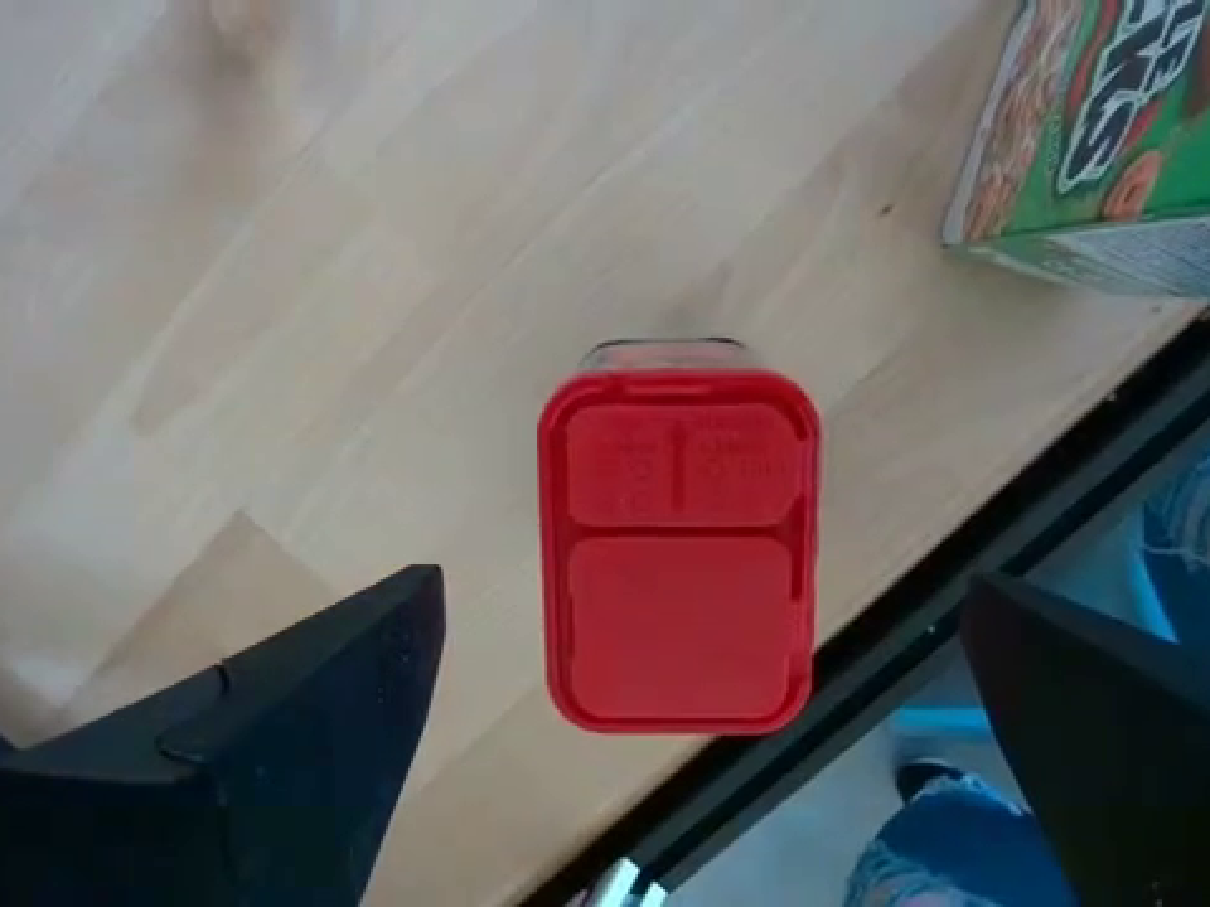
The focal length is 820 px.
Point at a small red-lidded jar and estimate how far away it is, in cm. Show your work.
Position in the image: (676, 429)
Edge pixels: (543, 536), (815, 536)
Size in pixels = 815 - 543 = 272 px
Actual size ≈ 4.7 cm
Depth = focal length * actual size / size in pixels = 820 * 4.7 / 272 = 14.2 cm
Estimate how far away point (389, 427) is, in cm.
21.9
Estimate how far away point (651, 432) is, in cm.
13.5
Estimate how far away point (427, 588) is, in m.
0.100
